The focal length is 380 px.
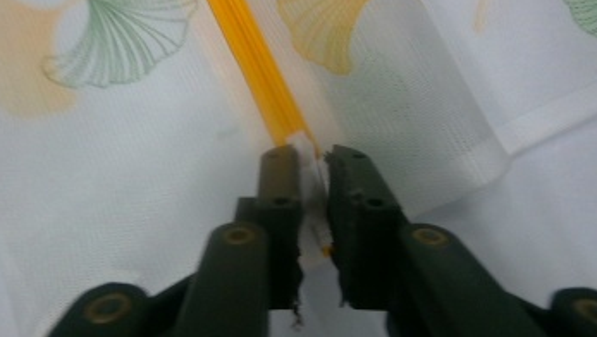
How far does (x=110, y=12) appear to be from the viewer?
0.393 ft

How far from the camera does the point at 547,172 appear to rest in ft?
0.428

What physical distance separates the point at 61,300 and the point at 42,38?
8.4 centimetres

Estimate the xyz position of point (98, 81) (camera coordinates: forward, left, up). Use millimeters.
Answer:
(117, 65, 28)

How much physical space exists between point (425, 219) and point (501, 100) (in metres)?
0.056

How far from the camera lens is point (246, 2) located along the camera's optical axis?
125 millimetres

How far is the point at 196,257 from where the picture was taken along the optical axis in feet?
0.384

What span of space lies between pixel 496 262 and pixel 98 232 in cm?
12.7

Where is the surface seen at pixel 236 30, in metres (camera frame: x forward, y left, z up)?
(0.123, 0.021, 0.047)

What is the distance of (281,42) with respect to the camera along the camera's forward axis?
12.0 centimetres

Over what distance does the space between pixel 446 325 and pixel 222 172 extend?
78 mm

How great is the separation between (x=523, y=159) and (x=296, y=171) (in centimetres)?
8.7

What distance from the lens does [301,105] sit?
10.8 cm

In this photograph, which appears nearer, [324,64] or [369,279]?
[369,279]

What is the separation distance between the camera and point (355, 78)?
11.3cm

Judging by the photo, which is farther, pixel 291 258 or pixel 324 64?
pixel 324 64

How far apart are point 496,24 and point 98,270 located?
156 mm

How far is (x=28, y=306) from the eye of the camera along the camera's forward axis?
10.9cm

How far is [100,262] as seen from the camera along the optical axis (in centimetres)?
11.3

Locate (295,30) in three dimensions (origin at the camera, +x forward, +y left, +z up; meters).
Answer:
(0.126, 0.001, 0.047)
